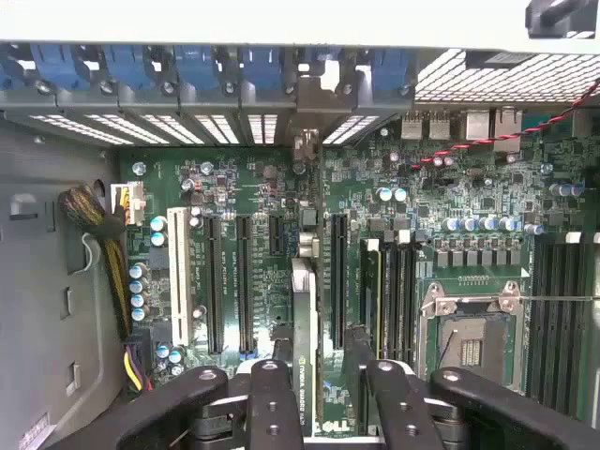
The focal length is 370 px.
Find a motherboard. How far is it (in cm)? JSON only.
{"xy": [263, 253], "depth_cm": 24.1}
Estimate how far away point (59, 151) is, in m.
0.17
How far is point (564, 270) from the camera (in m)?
0.26
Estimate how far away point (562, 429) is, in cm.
7.6
